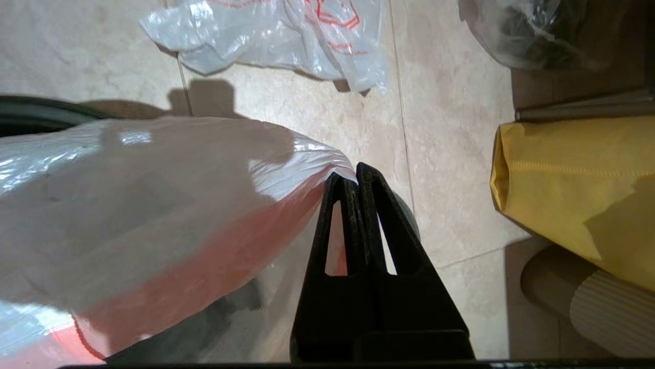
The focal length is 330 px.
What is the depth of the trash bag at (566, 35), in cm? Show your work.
Physical size ≈ 21.0 cm
Edge pixels: (474, 35), (618, 35)
Size in the image = 618 - 474 = 144 px
Distance from the camera = focal length * physical size / size in the image = 330 * 21.0 / 144 = 48.1 cm
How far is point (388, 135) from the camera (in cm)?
50.7
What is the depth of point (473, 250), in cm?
58.6
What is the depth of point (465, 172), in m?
0.557
